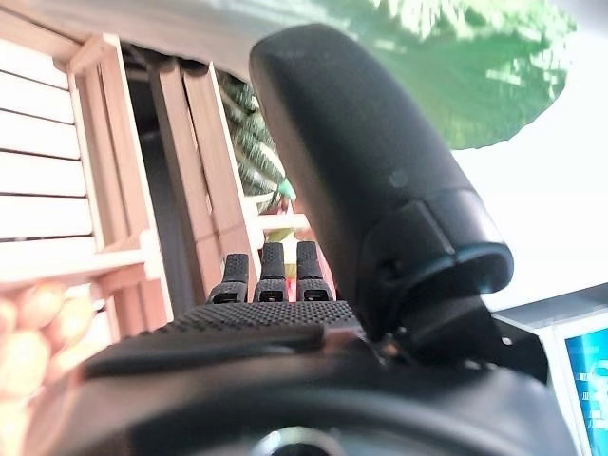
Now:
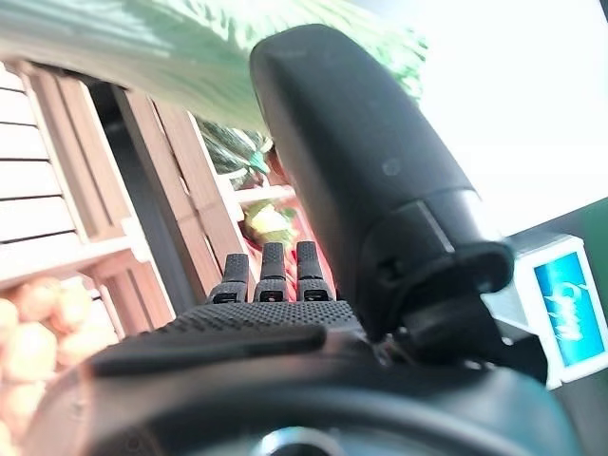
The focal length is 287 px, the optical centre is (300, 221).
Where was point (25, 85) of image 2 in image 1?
[70, 84]
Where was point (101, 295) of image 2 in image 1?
[105, 308]
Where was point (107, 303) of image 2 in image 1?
[111, 317]
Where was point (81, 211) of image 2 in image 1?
[102, 217]
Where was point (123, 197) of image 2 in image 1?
[146, 207]
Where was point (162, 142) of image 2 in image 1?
[194, 154]
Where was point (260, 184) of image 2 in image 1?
[284, 211]
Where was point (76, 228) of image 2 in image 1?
[94, 234]
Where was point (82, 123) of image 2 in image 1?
[118, 129]
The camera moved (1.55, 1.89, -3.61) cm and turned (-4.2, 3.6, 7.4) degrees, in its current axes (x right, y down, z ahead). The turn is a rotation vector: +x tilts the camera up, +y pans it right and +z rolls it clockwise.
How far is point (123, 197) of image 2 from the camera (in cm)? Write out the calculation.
Same point in image 1: (146, 207)
Lens distortion: small
Without the rotation = (146, 207) rotated by (4.2, -3.6, -7.4) degrees = (119, 207)
Shift in y = 207 - 197 = 10 px
Pixels from centre = 207 - 221 = -14 px
Depth = (focal length * move down - pixels from centre * move ahead) / shift = (287 * 1.89 - (-14) * (-3.61)) / 10 = (542.43 - 50.54) / 10 = 491.89 / 10 = 49.2 cm
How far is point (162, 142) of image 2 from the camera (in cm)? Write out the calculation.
Same point in image 1: (194, 154)
Lens distortion: small
Without the rotation = (194, 154) rotated by (4.2, -3.6, -7.4) degrees = (161, 146)
Shift in y = 146 - 142 = 4 px, too small to triangulate
Estimated depth ~ 48.3 cm
